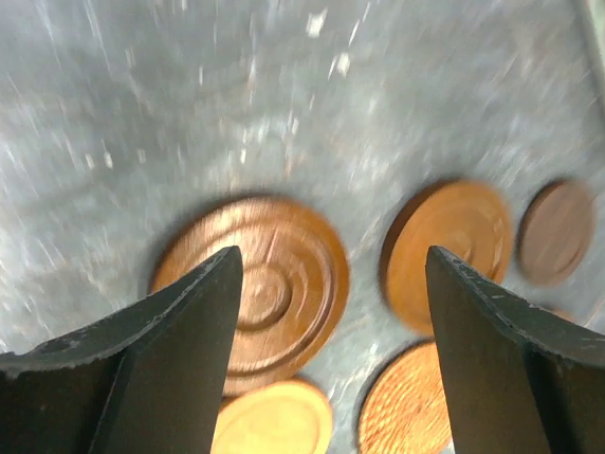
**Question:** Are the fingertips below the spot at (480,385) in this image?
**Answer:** no

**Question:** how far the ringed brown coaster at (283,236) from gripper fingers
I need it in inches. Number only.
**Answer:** 3.8

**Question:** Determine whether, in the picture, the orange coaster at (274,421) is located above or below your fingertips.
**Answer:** below

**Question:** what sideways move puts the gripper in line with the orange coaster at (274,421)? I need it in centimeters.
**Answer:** left: 3.7

